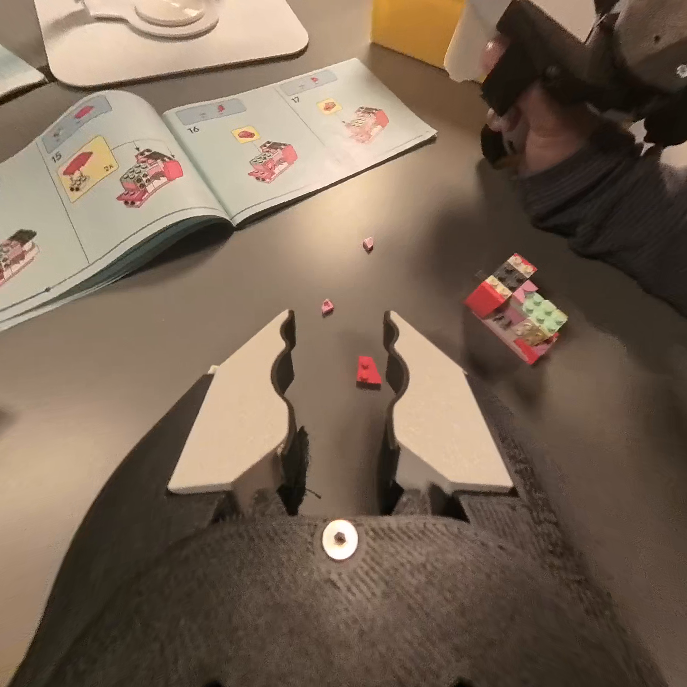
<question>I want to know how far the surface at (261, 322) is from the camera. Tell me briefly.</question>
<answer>The surface at (261, 322) lies at roughly 18.6 centimetres from the camera.</answer>
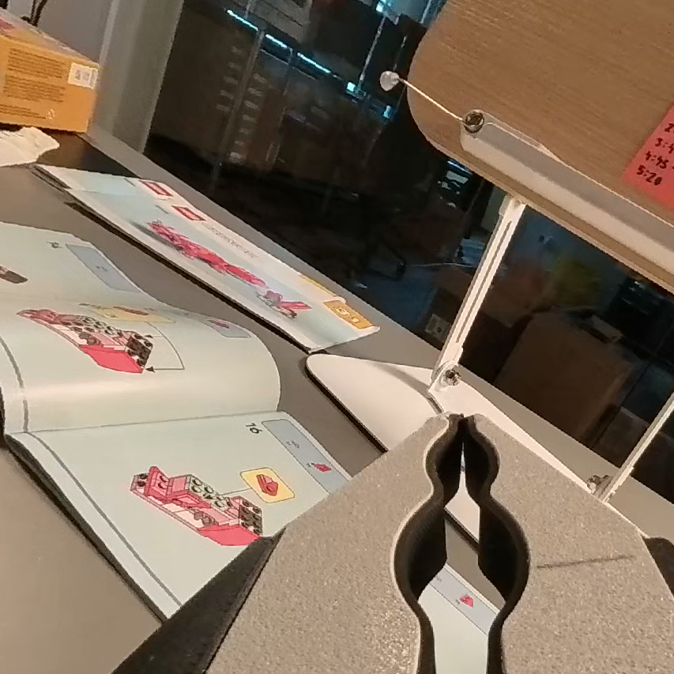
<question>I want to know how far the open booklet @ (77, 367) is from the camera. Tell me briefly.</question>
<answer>The open booklet @ (77, 367) lies at roughly 26.8 centimetres from the camera.</answer>
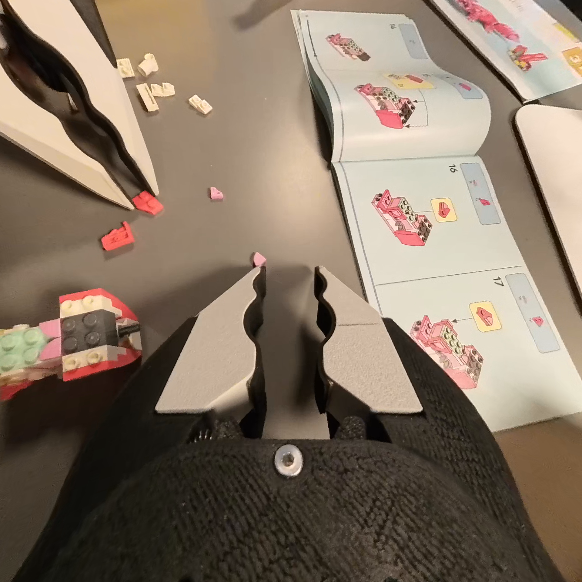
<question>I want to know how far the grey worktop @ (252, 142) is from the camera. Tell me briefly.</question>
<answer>The grey worktop @ (252, 142) lies at roughly 18.8 centimetres from the camera.</answer>
